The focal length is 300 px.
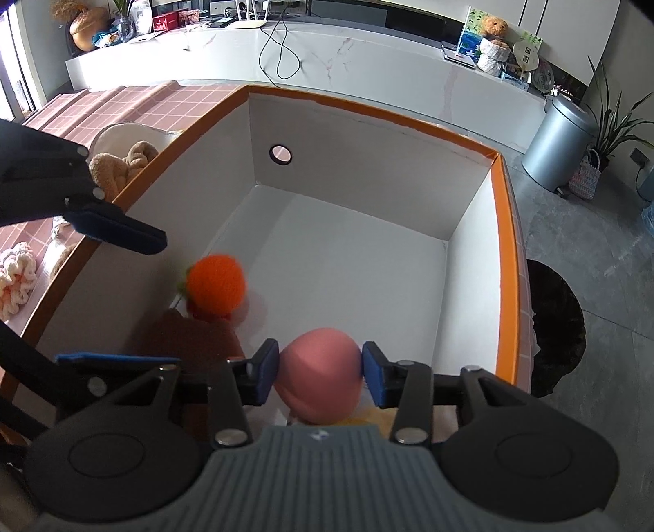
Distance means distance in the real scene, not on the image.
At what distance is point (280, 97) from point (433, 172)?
13.4cm

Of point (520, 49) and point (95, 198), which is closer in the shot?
point (95, 198)

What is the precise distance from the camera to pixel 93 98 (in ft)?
1.516

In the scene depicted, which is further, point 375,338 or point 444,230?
point 444,230

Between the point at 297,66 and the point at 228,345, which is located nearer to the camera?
the point at 228,345

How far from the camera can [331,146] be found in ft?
0.771

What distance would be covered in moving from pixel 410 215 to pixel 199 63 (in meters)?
1.614

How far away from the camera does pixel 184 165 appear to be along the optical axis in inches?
7.10

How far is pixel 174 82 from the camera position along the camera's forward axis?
0.448m

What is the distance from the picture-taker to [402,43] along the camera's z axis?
40.57 inches

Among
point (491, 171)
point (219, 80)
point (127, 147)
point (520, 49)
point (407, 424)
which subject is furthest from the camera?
point (219, 80)

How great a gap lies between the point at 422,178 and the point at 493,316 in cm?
13.7

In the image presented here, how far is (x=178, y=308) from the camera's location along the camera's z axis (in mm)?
221

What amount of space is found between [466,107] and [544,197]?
1.684 ft

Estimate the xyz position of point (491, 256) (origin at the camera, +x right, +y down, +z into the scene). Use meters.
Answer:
(0.097, -0.011, 0.159)

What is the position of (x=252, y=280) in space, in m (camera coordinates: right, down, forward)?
(-0.057, 0.004, 0.242)

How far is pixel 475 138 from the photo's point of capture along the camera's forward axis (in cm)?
115.8

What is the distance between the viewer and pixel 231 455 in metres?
0.051

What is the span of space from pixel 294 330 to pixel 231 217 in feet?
0.409

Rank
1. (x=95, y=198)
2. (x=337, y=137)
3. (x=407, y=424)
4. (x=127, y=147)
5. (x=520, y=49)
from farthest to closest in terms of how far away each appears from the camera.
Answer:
(x=520, y=49) → (x=127, y=147) → (x=337, y=137) → (x=95, y=198) → (x=407, y=424)

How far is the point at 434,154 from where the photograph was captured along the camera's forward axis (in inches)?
8.18

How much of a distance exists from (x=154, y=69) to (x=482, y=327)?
1.993 metres

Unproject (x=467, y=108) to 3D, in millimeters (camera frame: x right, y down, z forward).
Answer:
(630, -732, 1095)
